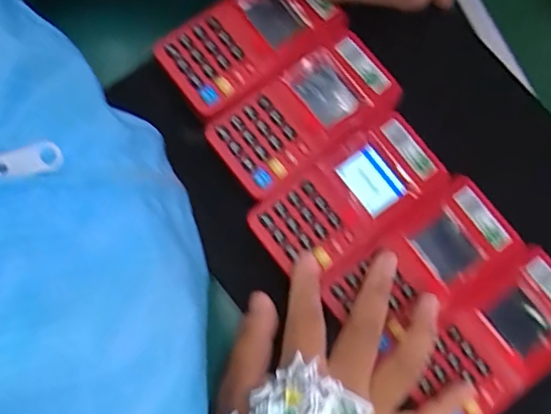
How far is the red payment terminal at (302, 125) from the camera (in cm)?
33.0
